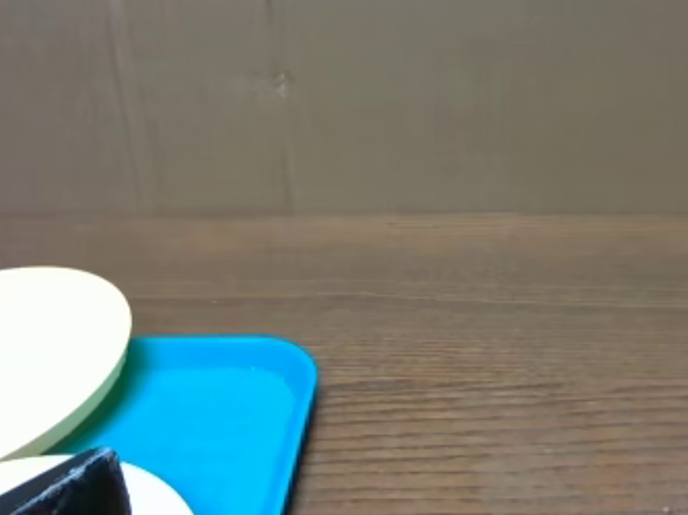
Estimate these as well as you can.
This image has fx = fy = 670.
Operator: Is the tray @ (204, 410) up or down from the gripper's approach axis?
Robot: down
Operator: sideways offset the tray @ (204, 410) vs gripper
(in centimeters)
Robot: left: 13.8 centimeters
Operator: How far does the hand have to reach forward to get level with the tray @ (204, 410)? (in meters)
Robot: 0.233 meters
